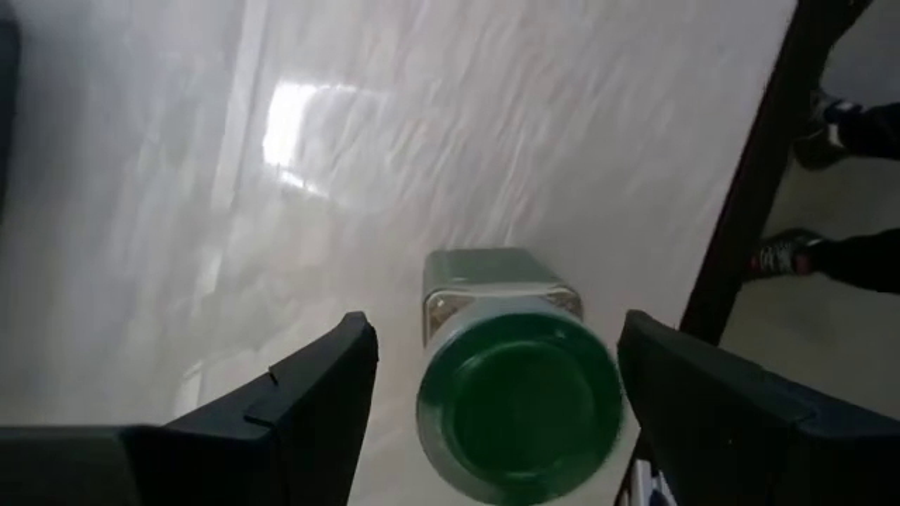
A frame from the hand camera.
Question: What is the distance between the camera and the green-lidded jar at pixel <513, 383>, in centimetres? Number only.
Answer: 9.3

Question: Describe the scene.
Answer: A dark two-fingered gripper is positioned around a container with a round green lid, seen from above. It is over a pale, glossy surface with a bright light reflection. At the right, past a dark edge, the feet and lower legs of someone in dark clothing are visible.

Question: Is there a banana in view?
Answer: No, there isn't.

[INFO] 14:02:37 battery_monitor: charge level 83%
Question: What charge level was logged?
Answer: The logged charge level was 83%.

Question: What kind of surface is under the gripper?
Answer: A pale, glossy surface.

